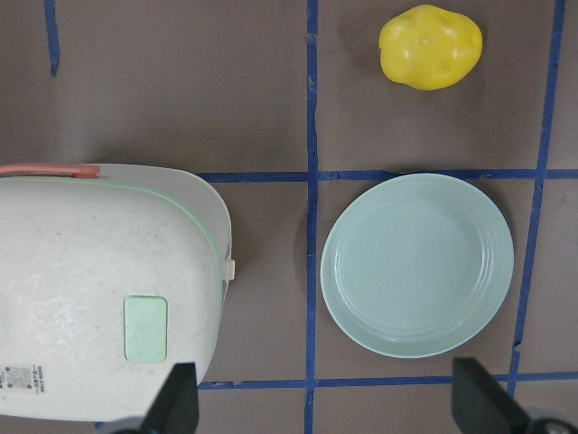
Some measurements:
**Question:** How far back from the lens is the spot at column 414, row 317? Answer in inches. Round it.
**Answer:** 18 inches

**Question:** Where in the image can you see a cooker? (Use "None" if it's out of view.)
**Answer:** column 100, row 289

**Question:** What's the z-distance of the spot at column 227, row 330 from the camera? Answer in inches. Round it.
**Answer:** 18 inches

